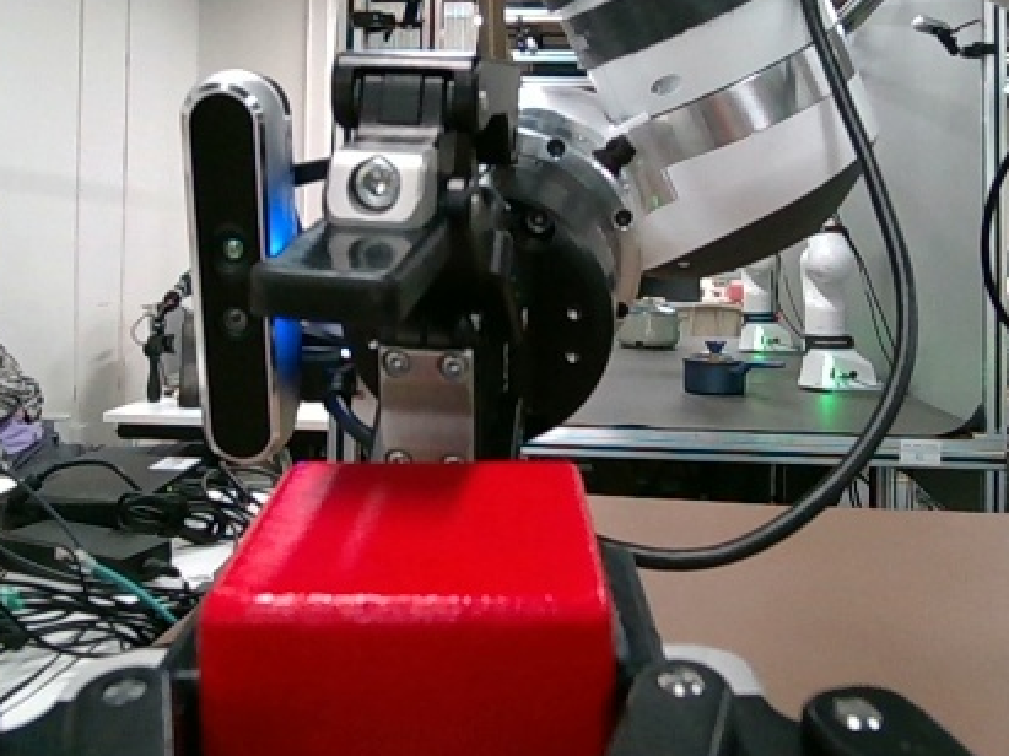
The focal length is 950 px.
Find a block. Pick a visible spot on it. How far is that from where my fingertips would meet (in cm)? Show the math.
Where the fingertips would meet: pixel (426, 598), depth ≈ 16.4 cm
Block: pixel (408, 622), depth ≈ 10.8 cm
Forward = object depth − fingertip depth = 10.8 − 16.4 = -5.6 cm
Right of the fingertips ≈ 0.1 cm
Down from the fingertips ≈ -1.9 cm
Distance = √(forward² + right² + down²) = √((-5.6)² + 0.1² + (-1.9)²) = 5.9 cm
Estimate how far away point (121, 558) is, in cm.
95.3
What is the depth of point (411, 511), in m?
0.13
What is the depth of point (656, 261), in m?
0.34
